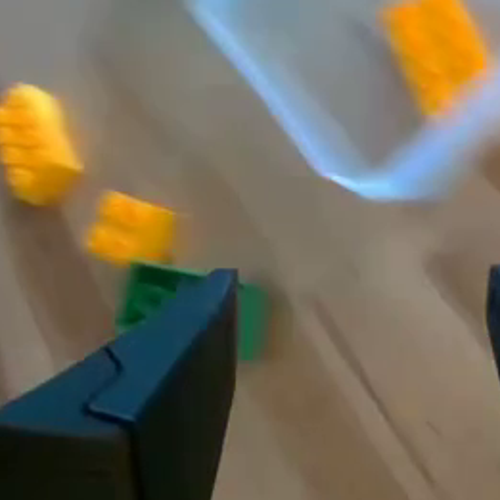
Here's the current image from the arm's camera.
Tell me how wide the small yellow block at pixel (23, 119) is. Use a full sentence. The small yellow block at pixel (23, 119) has a width of 36 mm.
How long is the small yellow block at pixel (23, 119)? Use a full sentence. The physical length of the small yellow block at pixel (23, 119) comes to roughly 73 mm.
